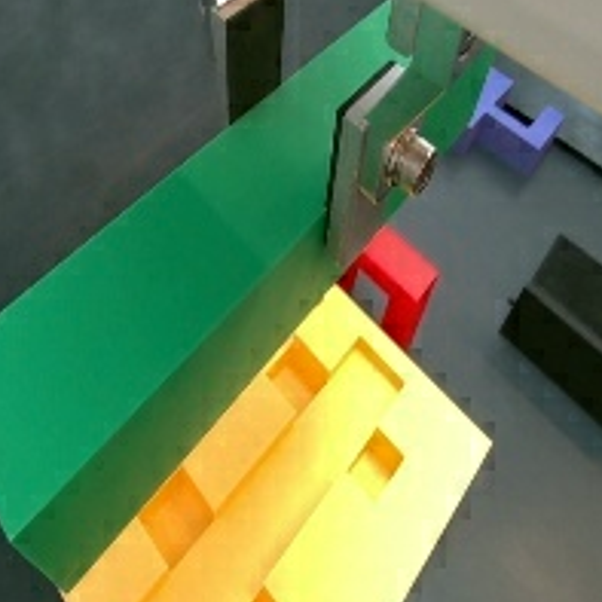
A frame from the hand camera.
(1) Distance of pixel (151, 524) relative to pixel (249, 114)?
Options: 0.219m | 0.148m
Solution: 0.219m
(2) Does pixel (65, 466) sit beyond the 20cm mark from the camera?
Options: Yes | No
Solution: No
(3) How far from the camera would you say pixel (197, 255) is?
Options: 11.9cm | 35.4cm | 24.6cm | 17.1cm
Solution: 11.9cm
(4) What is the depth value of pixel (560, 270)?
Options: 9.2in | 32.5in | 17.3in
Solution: 17.3in
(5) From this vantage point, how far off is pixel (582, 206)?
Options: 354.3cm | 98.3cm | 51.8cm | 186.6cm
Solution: 51.8cm
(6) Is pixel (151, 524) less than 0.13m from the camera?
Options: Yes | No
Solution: No
